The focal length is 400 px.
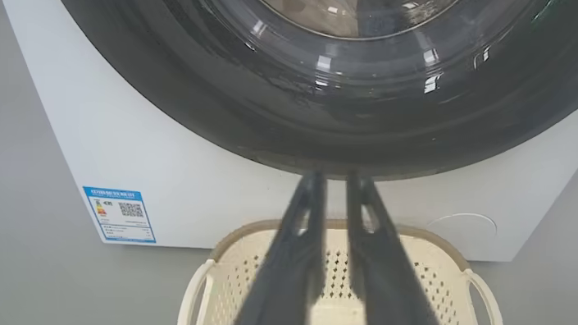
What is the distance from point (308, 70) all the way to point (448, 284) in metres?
0.29

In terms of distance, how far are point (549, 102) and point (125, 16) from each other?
1.149ft

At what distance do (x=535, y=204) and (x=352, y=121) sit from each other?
28.5 centimetres

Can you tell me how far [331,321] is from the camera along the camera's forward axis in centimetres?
53.6

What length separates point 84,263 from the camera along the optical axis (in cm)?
58.7

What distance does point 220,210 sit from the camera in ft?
1.68

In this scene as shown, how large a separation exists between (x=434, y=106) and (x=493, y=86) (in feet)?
0.17

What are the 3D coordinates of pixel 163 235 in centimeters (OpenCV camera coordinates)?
(-15.9, 9.1, 55.9)

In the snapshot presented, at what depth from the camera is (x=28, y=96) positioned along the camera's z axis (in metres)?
0.82

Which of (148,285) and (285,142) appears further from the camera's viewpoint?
(148,285)

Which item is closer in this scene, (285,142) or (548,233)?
(285,142)

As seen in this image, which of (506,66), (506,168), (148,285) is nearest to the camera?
(506,66)

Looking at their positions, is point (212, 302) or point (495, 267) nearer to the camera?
point (212, 302)

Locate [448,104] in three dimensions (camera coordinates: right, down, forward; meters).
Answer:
(0.141, -0.050, 0.340)

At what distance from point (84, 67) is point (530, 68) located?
15.32 inches

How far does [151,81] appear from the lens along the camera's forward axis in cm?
34.2

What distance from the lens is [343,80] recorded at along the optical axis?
0.35m

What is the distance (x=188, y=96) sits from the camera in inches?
13.73

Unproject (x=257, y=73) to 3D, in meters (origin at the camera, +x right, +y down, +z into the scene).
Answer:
(-0.027, -0.076, 0.344)

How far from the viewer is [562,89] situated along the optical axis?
0.30 metres

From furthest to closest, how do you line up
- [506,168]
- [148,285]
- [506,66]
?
1. [148,285]
2. [506,168]
3. [506,66]

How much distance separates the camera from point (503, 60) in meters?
0.31

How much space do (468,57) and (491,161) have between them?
153 mm
